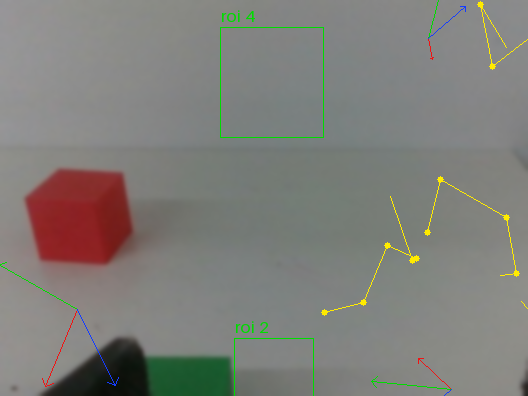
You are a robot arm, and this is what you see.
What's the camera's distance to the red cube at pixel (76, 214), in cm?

~45.1cm.

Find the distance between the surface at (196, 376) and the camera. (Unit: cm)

~28.1cm.

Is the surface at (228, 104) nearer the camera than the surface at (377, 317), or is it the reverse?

The surface at (377, 317).

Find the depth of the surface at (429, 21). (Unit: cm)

~58.9cm.

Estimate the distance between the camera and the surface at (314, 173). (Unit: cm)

~58.9cm.

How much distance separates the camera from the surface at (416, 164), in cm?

~61.0cm.

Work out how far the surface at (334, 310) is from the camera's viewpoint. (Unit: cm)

~40.6cm.

